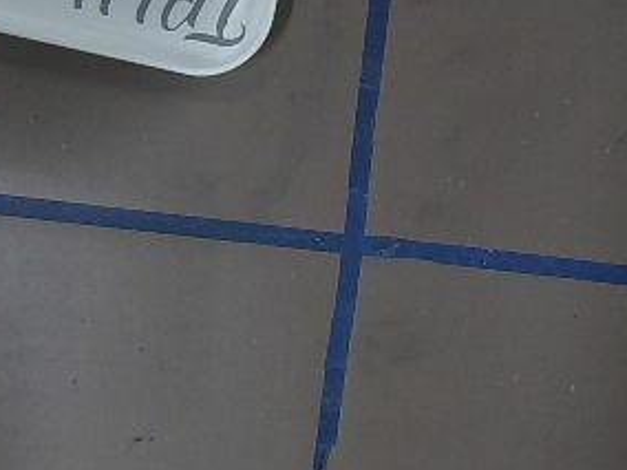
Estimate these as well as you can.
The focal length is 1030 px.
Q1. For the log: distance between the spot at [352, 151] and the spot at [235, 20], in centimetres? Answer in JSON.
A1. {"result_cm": 8.3}

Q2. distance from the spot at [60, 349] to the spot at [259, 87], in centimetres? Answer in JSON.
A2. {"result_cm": 16.0}

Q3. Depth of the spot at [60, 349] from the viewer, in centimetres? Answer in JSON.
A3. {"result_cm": 51.0}

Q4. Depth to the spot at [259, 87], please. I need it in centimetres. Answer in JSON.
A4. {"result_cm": 48.9}

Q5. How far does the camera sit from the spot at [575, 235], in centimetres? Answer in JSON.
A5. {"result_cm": 49.7}

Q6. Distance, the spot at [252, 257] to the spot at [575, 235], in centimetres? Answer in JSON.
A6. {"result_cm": 15.8}

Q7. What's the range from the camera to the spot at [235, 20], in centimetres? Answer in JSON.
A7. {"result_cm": 48.2}

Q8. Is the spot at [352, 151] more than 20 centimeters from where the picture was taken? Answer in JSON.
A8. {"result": true}

